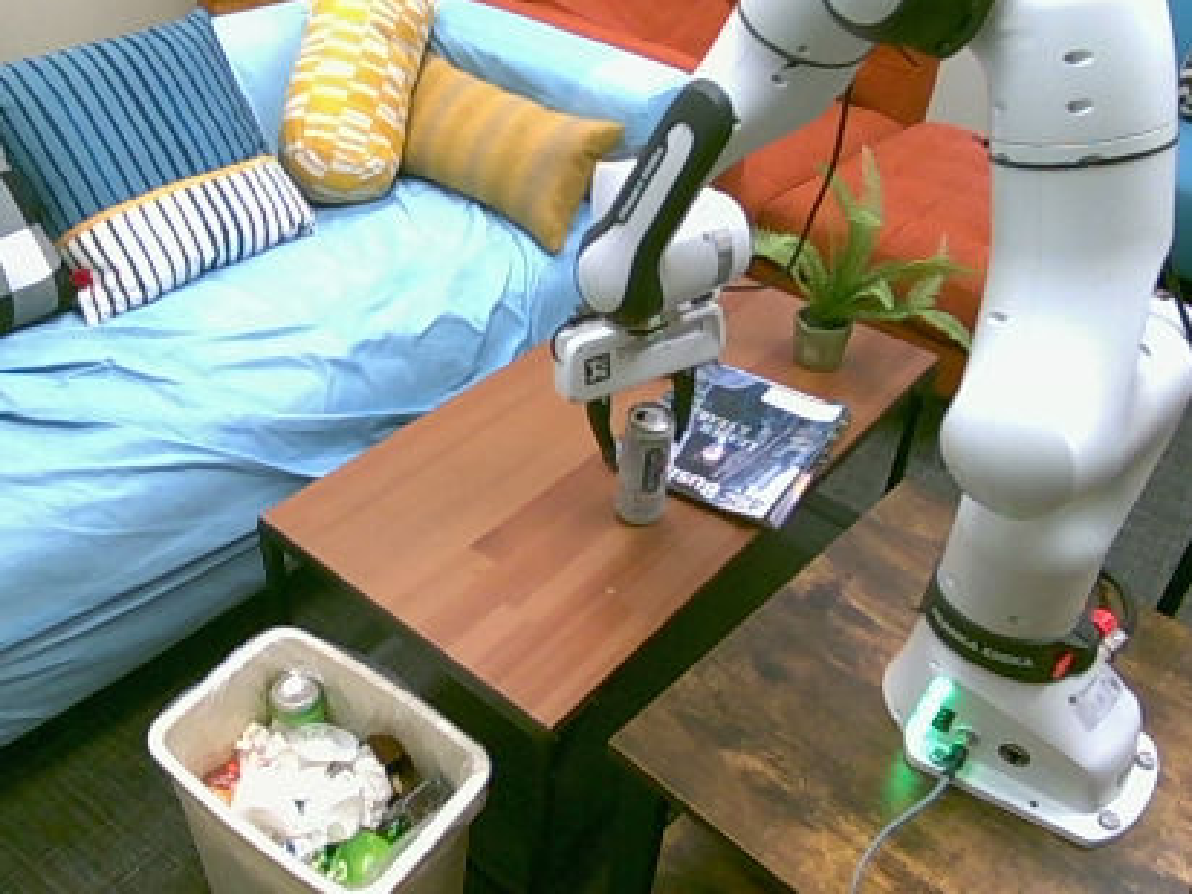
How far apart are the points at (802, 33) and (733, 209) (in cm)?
24.4
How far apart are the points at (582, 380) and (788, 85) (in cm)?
40.7
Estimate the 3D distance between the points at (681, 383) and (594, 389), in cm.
11.7
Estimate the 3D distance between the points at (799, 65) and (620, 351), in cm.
40.6
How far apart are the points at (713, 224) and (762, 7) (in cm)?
23.8
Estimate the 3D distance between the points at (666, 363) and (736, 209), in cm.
21.7
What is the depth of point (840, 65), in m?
0.870
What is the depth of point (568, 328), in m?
1.179
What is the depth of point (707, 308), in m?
1.220
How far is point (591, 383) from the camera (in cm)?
120.3
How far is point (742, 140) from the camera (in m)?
0.913
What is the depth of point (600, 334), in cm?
118.6
